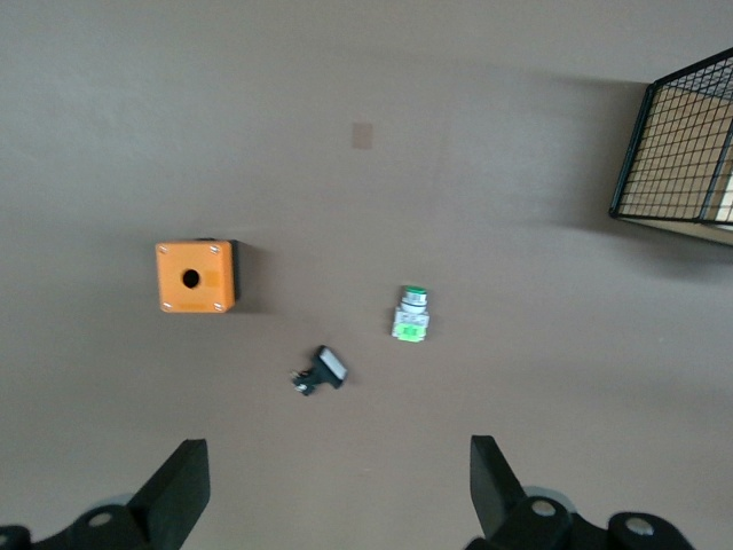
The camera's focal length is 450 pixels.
Input: Camera distance of the orange box at <198, 277>?
Output: ~49.8 centimetres.
Input: Work out whether the tray at <675, 155> or pixel <347, 490> is the more distant one.
Output: Pixel <347, 490>.
Input: What is the depth value of the green-and-silver button at <410, 315>?
Output: ~53.6 centimetres.
Input: how far away is the orange box at <198, 277> from the green-and-silver button at <410, 315>
Output: ~24.9 centimetres.
Input: depth of pixel <142, 88>
Output: ~50.8 centimetres.
Input: Give the depth of pixel <133, 26> relative to the camera.
Output: ~49.6 centimetres.
Input: Tell me the distance from the viewpoint to pixel <309, 20>.
Output: ~49.4 centimetres.
